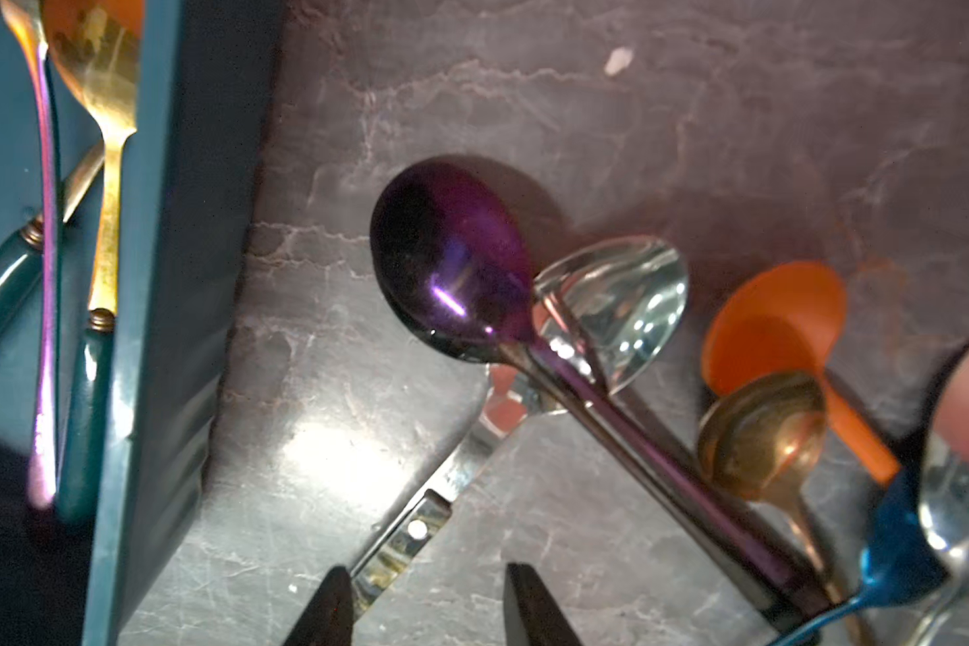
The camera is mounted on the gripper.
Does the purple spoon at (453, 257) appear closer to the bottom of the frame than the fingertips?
no
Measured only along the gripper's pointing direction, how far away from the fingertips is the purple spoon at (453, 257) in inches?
2.2 in
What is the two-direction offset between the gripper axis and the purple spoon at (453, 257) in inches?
0.2 in right; 2.1 in up
